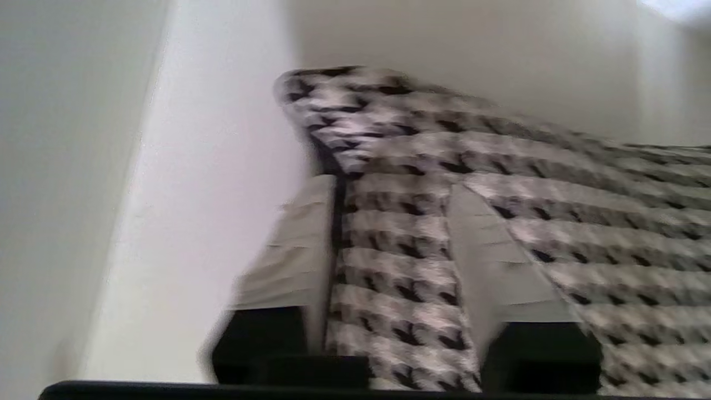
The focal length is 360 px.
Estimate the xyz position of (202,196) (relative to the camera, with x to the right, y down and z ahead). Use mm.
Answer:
(-99, -5, 233)

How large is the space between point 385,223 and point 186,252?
5.01 inches

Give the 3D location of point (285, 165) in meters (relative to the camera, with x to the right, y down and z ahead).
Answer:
(-0.050, -0.028, 0.254)

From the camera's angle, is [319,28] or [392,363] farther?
[319,28]

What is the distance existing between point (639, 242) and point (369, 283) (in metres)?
0.175

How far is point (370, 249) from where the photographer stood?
0.699 feet

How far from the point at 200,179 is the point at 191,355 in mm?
111

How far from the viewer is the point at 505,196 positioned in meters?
0.212

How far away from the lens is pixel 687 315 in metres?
0.225

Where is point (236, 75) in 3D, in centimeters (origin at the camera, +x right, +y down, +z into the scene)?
(-8.2, -8.9, 24.6)

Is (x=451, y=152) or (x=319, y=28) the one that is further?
(x=319, y=28)

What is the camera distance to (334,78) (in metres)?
0.217

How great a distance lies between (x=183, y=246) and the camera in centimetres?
22.7

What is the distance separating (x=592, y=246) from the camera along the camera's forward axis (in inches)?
8.63

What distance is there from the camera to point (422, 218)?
20.8 cm

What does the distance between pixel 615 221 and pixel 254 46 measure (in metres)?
0.267

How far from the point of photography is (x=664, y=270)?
227 mm

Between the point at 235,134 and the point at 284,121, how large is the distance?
0.035 metres

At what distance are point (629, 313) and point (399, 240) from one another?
5.81 inches

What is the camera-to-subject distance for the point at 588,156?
0.236 m
